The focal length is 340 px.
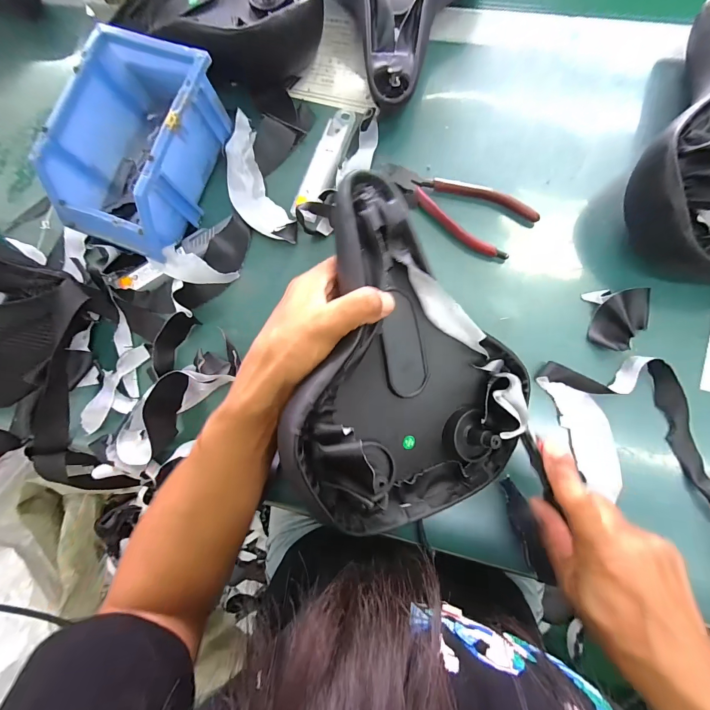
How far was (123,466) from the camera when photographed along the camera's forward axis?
0.318m

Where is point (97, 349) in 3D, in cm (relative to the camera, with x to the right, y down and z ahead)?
(-26.7, -0.6, 35.3)

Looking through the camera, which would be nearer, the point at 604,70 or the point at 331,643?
the point at 331,643

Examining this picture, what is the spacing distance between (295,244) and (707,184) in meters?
0.335

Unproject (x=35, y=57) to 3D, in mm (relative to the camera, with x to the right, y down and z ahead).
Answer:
(-428, -399, 456)

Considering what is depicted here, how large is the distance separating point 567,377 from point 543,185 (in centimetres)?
18.6

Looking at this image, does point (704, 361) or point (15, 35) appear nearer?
point (704, 361)

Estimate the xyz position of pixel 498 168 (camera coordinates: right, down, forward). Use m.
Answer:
(0.141, -0.183, 0.335)

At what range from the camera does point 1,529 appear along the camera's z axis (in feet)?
2.211

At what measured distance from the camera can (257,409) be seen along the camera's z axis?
0.216 m

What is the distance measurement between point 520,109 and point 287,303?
0.318 metres

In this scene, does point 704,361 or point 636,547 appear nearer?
point 636,547

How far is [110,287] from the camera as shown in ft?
1.106

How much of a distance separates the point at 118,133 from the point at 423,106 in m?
0.325

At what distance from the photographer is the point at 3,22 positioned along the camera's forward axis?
0.427 meters

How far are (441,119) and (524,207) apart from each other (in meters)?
0.130

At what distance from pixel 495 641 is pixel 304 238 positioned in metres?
0.342

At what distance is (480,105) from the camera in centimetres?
34.7

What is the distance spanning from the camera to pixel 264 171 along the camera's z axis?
0.356 meters

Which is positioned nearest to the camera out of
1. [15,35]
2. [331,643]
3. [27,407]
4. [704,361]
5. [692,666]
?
[331,643]

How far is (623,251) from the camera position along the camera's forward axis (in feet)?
1.008

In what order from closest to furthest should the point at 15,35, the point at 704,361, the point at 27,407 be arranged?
the point at 704,361, the point at 27,407, the point at 15,35

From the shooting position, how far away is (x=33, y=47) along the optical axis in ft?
1.467
